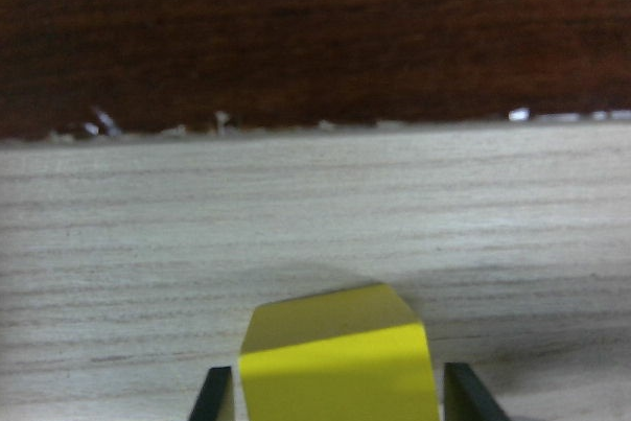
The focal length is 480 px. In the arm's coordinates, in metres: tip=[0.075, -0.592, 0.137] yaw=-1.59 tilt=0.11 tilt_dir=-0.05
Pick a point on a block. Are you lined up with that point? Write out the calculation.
Block: pixel (336, 377)
Going straight down, the gripper lands at: (337, 386)
Error right in the picture: about -0.002 m
Error up in the picture: about 0.016 m
Picture right, in the arm's axes = (cos(yaw), sin(yaw)) = (cos(-1.59), sin(-1.59)) = (-0.019, -1.000)
Picture up, in the arm's axes = (-sin(yaw), cos(yaw)) = (1.000, -0.019)
Move = error right * picture right + error up * picture up = -0.002 * (-0.019, -1.000) + 0.016 * (1.000, -0.019) = (0.016, 0.002) m
Target = tip + move = (0.075, -0.592) + (0.016, 0.002) = (0.091, -0.590) m
Distance to move = sqrt(0.016^2 + 0.002^2) = 0.016 m
Lined up (within 0.02 m)? 0.016 < 0.02, so yes
